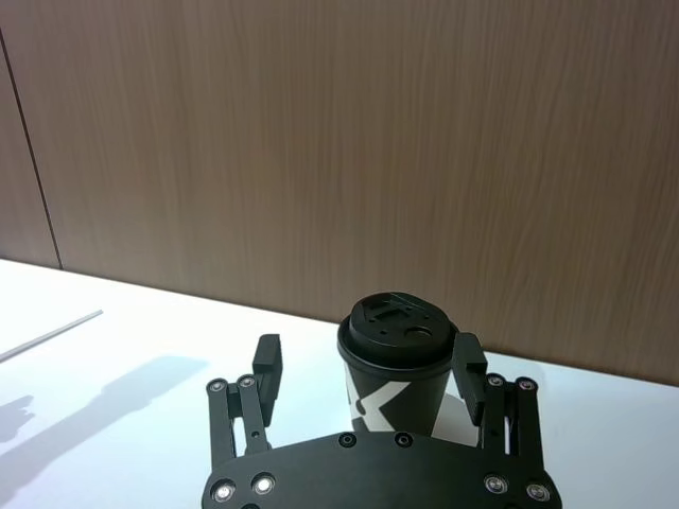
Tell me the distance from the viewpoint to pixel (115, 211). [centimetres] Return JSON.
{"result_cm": 55.4}
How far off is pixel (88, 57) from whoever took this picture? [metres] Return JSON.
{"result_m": 0.478}
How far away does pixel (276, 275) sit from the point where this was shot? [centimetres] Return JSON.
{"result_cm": 50.7}
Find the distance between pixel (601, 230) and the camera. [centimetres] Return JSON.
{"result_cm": 37.5}
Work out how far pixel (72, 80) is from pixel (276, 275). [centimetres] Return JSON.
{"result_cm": 34.0}
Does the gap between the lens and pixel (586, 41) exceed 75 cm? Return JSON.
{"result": false}
